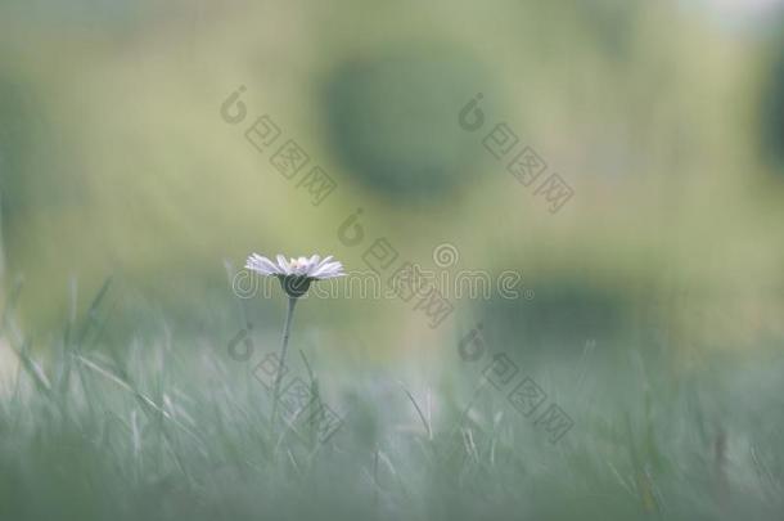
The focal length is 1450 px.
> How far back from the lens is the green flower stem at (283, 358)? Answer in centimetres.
30.0
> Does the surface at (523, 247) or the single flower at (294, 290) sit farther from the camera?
surface at (523, 247)
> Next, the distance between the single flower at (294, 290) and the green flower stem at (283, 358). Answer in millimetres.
27
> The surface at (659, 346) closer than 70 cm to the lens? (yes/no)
Yes.
